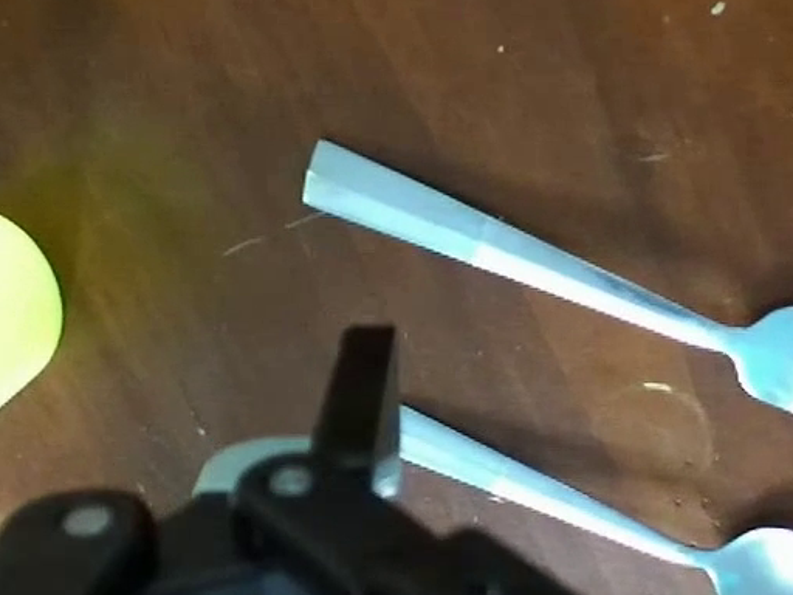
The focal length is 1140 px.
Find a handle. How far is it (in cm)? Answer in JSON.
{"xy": [366, 194], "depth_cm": 30.3}
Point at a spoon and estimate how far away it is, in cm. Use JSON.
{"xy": [778, 574], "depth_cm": 29.7}
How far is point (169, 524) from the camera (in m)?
0.12
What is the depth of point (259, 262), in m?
0.32
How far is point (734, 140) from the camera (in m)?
0.28
